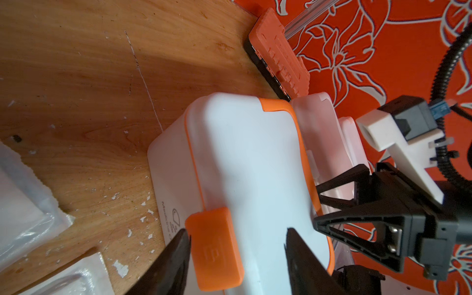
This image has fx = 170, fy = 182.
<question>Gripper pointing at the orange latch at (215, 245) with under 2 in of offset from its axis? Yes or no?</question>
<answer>yes</answer>
